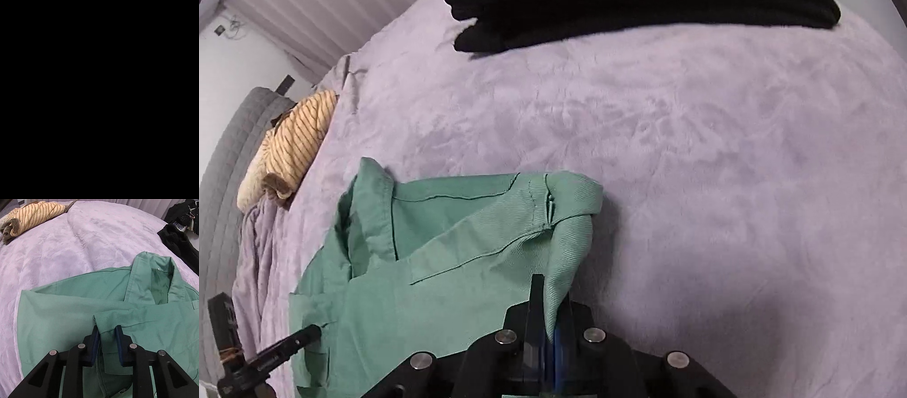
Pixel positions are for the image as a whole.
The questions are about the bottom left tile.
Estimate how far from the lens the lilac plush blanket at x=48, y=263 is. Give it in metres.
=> 0.197m
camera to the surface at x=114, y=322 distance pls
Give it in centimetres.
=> 12.6cm
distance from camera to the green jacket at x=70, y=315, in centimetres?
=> 13.5cm
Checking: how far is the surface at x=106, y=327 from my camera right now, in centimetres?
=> 11.9cm
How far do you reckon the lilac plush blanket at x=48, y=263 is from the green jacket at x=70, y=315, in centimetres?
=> 15.1cm
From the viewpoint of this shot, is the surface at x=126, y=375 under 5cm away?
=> No
